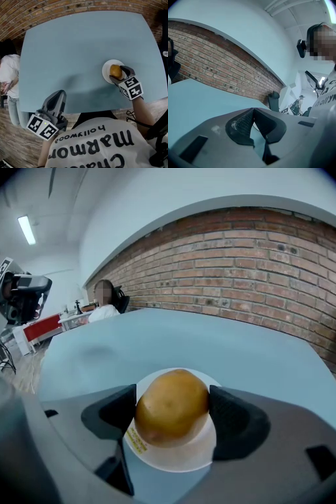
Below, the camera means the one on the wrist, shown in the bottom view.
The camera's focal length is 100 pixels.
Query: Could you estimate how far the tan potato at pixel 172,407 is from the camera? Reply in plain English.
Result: The estimated depth of the tan potato at pixel 172,407 from the camera is 0.062 m.
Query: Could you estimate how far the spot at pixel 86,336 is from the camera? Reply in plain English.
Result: The estimated depth of the spot at pixel 86,336 from the camera is 0.385 m.
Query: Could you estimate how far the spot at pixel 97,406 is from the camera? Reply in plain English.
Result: The estimated depth of the spot at pixel 97,406 from the camera is 0.042 m.
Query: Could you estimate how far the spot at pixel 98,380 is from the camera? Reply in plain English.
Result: The estimated depth of the spot at pixel 98,380 from the camera is 0.177 m.
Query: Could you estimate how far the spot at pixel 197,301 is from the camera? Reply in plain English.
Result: The estimated depth of the spot at pixel 197,301 from the camera is 0.629 m.
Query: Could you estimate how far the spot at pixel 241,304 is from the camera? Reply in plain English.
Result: The estimated depth of the spot at pixel 241,304 from the camera is 0.463 m.
